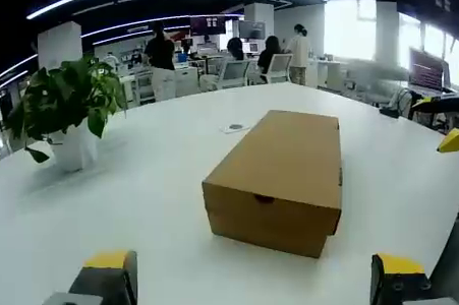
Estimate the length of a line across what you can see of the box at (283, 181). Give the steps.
Physical size: about 15.2 cm
Edges: (211, 172), (340, 189)
Size in the image = sqrt((340 - 211)^2 + (189 - 172)^2) = 130 px
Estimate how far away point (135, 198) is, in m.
0.350
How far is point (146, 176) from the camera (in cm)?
41.4
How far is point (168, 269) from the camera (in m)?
0.228
